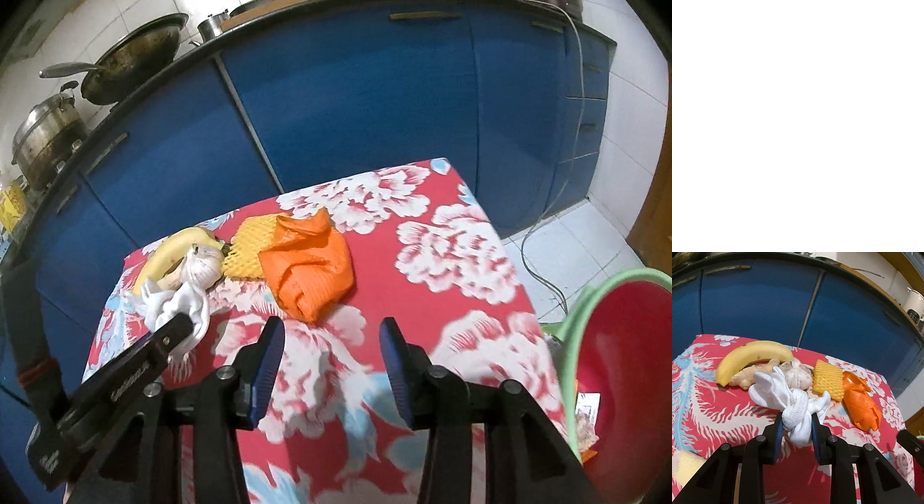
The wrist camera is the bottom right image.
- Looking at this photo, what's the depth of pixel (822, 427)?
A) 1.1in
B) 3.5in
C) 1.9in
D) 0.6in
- B
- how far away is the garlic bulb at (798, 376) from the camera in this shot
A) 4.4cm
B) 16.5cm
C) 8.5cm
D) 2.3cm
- B
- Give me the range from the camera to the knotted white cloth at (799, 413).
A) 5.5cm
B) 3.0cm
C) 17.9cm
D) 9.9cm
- D
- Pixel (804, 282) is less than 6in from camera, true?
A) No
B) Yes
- A
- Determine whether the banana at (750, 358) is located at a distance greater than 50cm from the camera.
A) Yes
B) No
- B
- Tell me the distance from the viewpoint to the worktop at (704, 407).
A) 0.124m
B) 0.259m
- A
